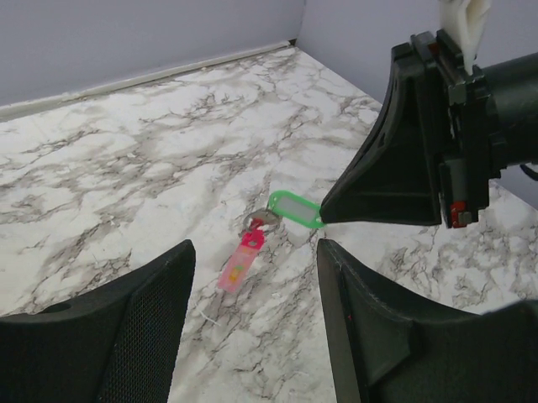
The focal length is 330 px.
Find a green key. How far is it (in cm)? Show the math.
Pixel: (284, 203)
Endpoints: (270, 197), (320, 219)
Span in the image = sqrt((320 - 270)**2 + (219 - 197)**2) = 55 px
True span ~ 4.1 cm
Distance from the camera = focal length * true span / span in the image = 330 * 4.1 / 55 = 24.6 cm
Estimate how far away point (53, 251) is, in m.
0.35
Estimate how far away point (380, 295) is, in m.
0.08
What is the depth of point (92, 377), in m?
0.06
